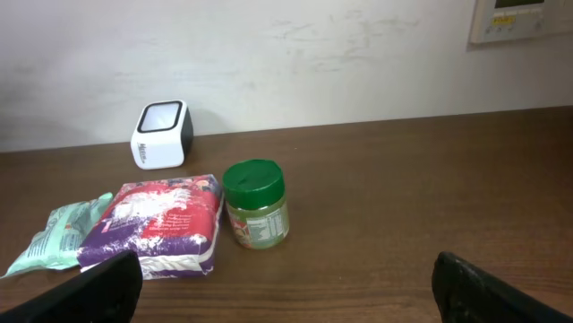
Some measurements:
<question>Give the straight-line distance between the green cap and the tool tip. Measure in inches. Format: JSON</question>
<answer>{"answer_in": 8.4}</answer>
